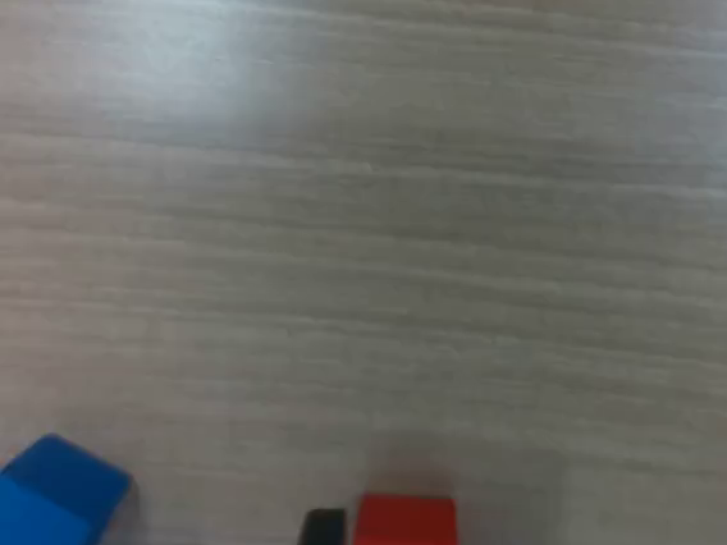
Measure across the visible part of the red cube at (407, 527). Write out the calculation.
Real size ≈ 2.4 cm
Endpoints: (356, 527), (456, 527)
Size in the image = 456 - 356 = 100 px
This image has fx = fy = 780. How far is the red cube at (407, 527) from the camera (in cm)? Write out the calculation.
Depth = focal length · real size / size in the image = 780 · 2.4 / 100 = 18.7 cm
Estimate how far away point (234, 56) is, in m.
0.20
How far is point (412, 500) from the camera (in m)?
0.21
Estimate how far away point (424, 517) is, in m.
0.20
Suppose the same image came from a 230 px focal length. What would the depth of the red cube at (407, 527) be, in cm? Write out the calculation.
Depth = focal length · real size / size in the image = 230 · 2.4 / 100 = 5.5 cm
